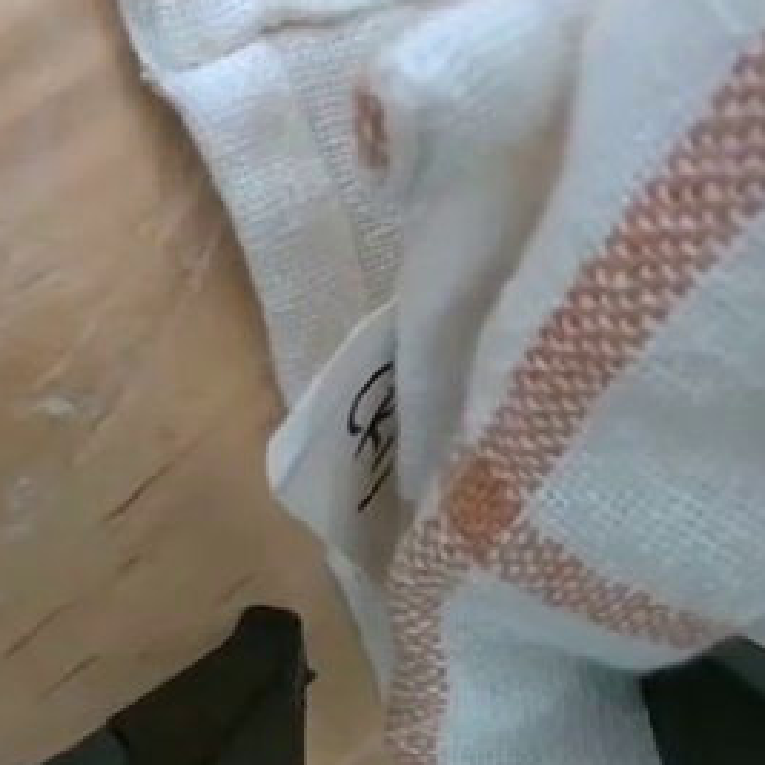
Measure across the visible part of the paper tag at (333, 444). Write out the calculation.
Physical size: about 1.4 cm
Opposite edges: (269, 447), (395, 442)
Apparent size = sqrt((395 - 269)^2 + (447 - 442)^2) = 126 px
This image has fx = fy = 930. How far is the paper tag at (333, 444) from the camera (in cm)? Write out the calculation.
Distance from the camera = focal length * physical size / apparent size = 930 * 1.4 / 126 = 10.3 cm
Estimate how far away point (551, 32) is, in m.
0.08
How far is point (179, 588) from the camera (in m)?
0.10
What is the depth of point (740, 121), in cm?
6.5
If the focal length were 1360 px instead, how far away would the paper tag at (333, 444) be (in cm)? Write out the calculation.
Distance from the camera = focal length * physical size / apparent size = 1360 * 1.4 / 126 = 15.1 cm
